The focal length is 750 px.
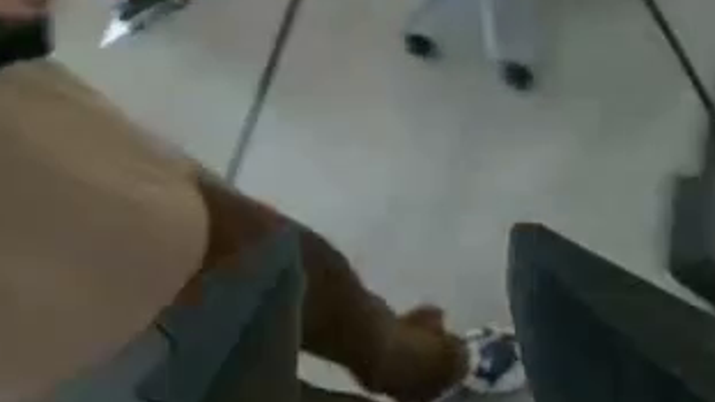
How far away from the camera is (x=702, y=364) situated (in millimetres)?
67

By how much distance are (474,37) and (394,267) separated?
601mm

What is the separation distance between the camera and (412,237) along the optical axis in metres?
1.665

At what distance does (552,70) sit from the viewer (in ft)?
5.170

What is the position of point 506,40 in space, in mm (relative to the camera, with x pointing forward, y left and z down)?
(1687, -343, -371)

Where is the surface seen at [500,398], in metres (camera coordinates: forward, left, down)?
(1.344, -0.250, 0.344)

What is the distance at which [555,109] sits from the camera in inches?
60.00

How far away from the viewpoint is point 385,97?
1.959 metres

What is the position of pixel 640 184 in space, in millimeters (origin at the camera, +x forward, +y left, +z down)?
(1312, -496, -30)

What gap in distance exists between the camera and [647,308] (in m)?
0.078

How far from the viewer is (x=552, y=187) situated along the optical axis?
1.443 metres

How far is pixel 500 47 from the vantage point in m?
1.648

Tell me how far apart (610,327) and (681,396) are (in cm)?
1.2

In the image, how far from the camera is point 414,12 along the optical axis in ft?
6.662

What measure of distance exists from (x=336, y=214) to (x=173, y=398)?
185.1cm
